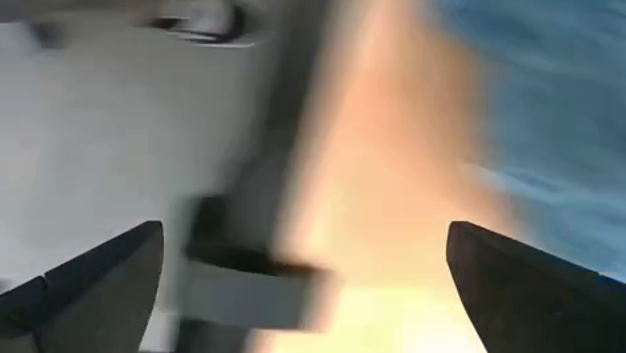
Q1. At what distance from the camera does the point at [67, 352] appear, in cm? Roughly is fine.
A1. 6 centimeters.

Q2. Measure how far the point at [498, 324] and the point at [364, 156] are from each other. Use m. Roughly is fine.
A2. 0.09 meters.

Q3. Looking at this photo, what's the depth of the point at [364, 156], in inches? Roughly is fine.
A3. 7 inches.

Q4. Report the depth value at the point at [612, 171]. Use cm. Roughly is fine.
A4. 19 centimeters.

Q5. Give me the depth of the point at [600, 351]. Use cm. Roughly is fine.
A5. 7 centimeters.

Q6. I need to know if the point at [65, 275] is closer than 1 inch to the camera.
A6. No.

